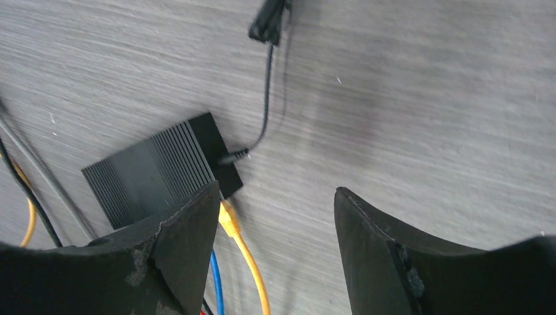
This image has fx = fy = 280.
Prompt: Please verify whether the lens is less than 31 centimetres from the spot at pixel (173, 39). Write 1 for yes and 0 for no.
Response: 1

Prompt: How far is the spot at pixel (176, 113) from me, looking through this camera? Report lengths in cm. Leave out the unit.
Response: 23.3

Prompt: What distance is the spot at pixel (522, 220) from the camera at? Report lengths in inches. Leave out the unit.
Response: 6.7

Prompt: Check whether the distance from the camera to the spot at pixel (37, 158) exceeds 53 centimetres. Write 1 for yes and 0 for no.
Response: 0

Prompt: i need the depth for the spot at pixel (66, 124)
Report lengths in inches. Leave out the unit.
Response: 11.2

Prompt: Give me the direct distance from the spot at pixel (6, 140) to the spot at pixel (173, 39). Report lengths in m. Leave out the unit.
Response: 0.275

